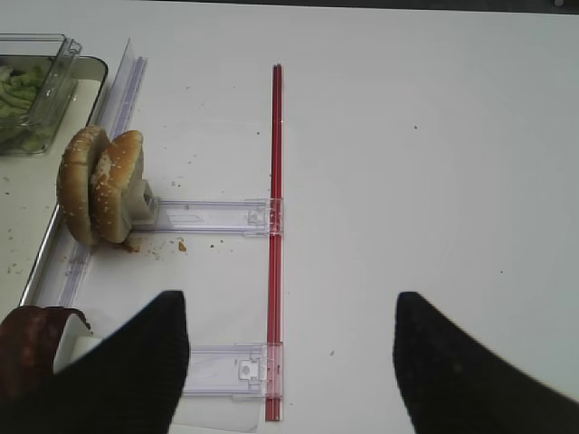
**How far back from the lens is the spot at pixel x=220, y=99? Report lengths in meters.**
The spot at pixel x=220, y=99 sits about 0.485 m away.

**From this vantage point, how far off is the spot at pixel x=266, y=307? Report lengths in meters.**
It's 0.346 m away.

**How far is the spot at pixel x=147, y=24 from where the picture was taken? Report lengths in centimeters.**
56.0 cm, roughly.

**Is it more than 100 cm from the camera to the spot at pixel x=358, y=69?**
no

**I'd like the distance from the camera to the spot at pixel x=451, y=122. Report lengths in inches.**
18.8 in or so.

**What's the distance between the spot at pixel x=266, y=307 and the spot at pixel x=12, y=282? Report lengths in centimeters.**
That's roughly 19.8 cm.

